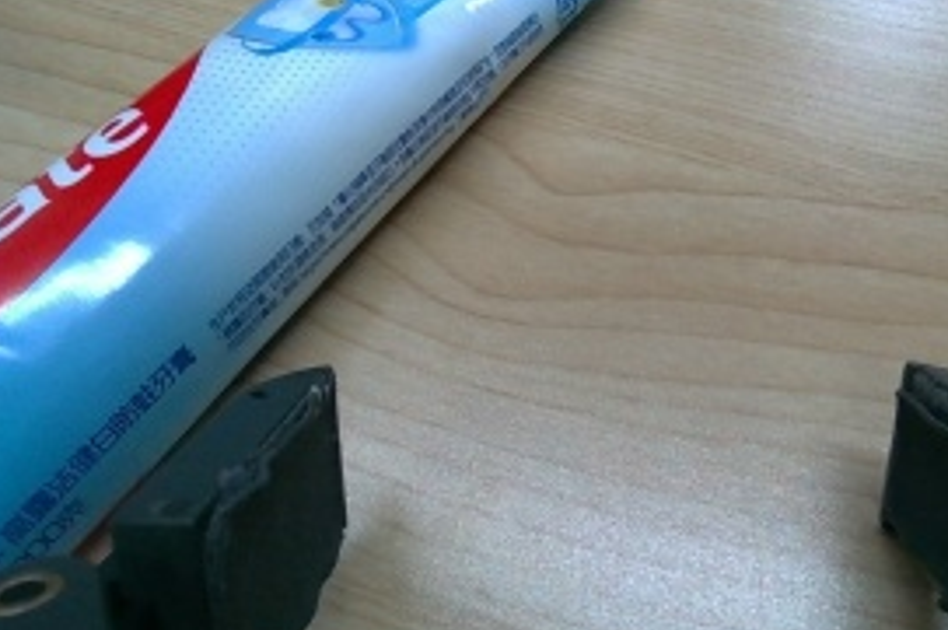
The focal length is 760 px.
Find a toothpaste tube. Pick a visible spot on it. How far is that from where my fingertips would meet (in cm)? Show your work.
Where the fingertips would meet: at (608, 411), depth ≈ 11.2 cm
Toothpaste tube: at (12, 386), depth ≈ 9.0 cm
Ahead = object depth − fingertip depth = 9.0 − 11.2 = -2.2 cm
Right of the fingertips ≈ -7.3 cm
Down from the fingertips ≈ -0.4 cm
Straight-line distance = √(ahead² + right² + down²) = √((-2.2)² + (-7.3)² + (-0.4)²) = 7.6 cm
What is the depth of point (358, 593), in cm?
10.6
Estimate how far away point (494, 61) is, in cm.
13.9
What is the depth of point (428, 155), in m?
0.13
